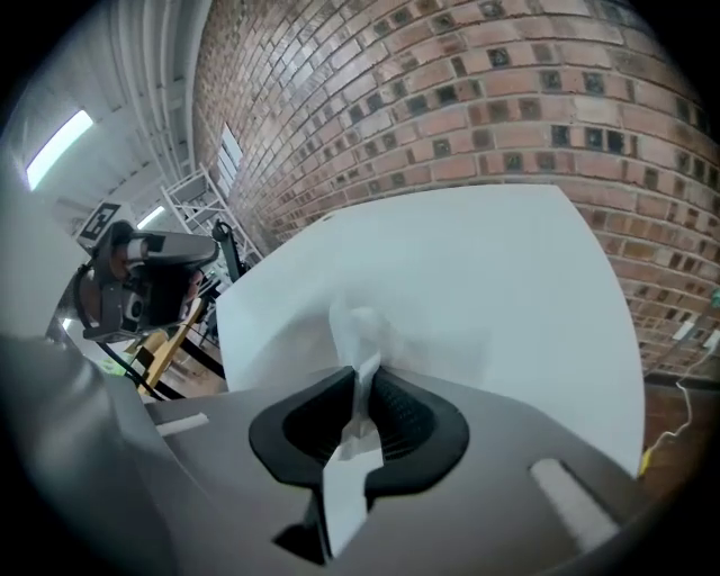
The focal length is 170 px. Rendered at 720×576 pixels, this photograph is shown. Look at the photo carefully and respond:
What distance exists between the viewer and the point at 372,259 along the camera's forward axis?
0.256m

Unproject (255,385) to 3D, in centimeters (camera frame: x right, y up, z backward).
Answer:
(-12.0, -11.3, -15.6)

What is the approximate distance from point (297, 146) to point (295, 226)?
0.550 meters

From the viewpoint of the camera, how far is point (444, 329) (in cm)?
13.0

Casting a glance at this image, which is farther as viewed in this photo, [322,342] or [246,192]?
[246,192]

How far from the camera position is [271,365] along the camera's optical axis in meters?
0.172

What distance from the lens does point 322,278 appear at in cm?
27.4

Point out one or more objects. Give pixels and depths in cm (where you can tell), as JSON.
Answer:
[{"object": "table", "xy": [473, 282], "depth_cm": 14.9}, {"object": "tissue", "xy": [358, 339]}]

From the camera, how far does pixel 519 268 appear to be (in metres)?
0.134

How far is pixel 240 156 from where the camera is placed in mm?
847

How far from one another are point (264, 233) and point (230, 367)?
1682 millimetres

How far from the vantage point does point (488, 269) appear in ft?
0.496

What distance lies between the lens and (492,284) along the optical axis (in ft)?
0.453

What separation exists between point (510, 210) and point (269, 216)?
1.442 meters

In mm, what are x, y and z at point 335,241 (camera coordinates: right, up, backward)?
(-62, 102, -382)

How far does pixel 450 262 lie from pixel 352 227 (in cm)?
28.5

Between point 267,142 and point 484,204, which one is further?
point 267,142

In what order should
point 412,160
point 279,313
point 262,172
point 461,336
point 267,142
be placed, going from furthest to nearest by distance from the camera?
point 262,172
point 267,142
point 412,160
point 279,313
point 461,336
